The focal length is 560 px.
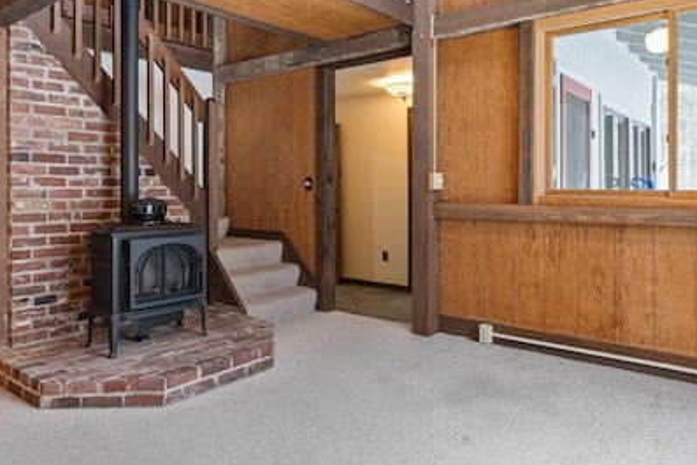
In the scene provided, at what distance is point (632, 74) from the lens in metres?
3.99

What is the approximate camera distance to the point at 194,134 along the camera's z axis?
422 centimetres

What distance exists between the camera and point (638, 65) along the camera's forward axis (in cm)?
391

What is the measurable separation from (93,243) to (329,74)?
2613 millimetres

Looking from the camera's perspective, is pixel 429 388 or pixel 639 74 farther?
pixel 639 74

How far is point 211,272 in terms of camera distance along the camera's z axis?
172 inches

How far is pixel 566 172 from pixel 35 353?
11.6 feet

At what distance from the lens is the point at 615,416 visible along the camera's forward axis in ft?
9.28

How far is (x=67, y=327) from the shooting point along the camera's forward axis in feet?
11.5

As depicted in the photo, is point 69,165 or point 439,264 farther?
point 439,264

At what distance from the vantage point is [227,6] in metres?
3.74

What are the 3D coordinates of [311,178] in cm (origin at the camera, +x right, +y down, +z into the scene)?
(-34, -50, 498)

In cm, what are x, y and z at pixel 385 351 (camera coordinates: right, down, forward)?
(24, 79, 382)

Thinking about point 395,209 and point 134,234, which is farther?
point 395,209

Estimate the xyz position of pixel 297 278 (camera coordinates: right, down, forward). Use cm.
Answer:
(-47, 41, 506)

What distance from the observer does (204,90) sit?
5485 millimetres

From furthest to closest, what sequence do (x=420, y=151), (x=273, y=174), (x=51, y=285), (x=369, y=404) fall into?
(x=273, y=174)
(x=420, y=151)
(x=51, y=285)
(x=369, y=404)

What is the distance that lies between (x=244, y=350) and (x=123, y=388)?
0.72 metres

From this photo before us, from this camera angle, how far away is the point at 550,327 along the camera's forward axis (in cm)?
388

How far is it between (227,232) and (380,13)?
2.77 meters

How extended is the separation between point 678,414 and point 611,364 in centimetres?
77

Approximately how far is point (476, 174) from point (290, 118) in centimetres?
187

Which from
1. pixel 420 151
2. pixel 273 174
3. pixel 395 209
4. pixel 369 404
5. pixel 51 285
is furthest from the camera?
pixel 395 209
